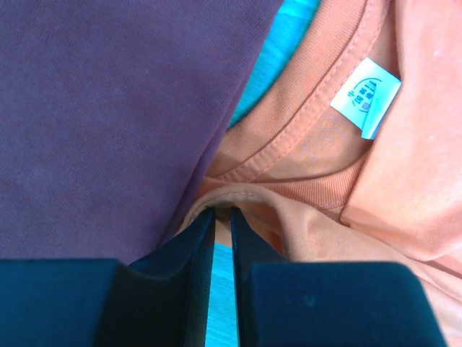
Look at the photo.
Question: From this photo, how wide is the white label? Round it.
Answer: 1 inch

